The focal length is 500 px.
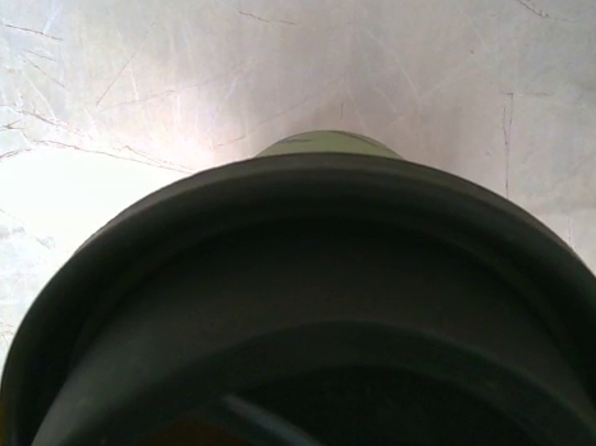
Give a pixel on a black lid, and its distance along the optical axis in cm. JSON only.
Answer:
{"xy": [320, 298], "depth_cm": 5.2}

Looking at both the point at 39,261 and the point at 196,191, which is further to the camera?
the point at 39,261

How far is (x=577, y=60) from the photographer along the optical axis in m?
0.148

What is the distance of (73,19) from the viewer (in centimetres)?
15.3

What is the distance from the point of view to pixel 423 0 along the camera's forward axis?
14.5 centimetres

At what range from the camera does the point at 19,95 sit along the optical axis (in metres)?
0.162

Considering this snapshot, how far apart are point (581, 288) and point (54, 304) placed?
2.69 inches

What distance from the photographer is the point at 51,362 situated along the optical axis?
2.79 inches

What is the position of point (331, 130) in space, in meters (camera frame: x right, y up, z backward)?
(0.011, 0.029, -0.157)

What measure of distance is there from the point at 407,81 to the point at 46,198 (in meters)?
0.127

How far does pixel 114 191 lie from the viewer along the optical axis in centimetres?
17.2

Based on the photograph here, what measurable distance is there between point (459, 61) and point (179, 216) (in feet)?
0.389

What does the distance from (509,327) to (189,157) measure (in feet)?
0.423

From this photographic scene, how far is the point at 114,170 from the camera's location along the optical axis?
6.66 inches

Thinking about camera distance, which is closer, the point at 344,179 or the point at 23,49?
the point at 344,179

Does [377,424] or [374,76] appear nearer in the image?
[377,424]

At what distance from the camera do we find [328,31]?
150mm

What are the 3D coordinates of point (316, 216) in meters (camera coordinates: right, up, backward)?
(0.002, 0.001, -0.063)
